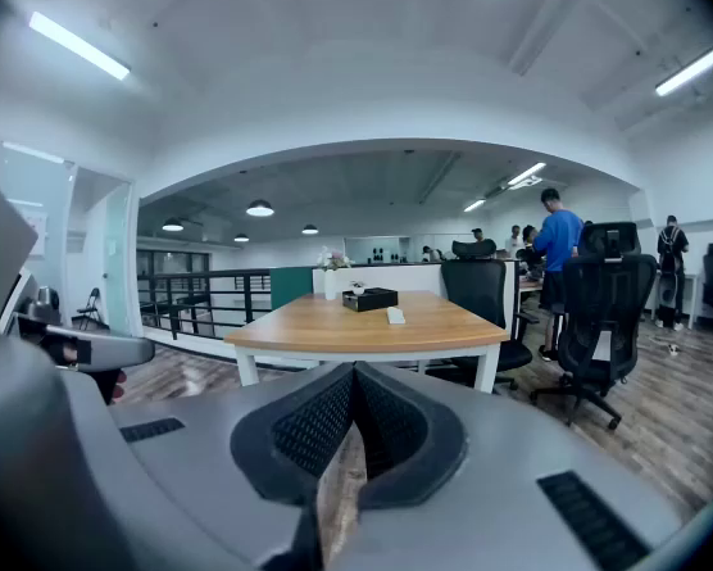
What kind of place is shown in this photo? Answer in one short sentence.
It is an indoor office with desks and swivel chairs.
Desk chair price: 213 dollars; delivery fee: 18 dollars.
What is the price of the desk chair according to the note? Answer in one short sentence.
The desk chair costs 213 dollars.
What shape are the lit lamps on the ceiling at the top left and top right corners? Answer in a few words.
long and straight, like bars
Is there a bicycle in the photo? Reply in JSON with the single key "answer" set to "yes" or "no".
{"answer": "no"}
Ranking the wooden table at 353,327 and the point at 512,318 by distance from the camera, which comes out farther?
The point at 512,318.
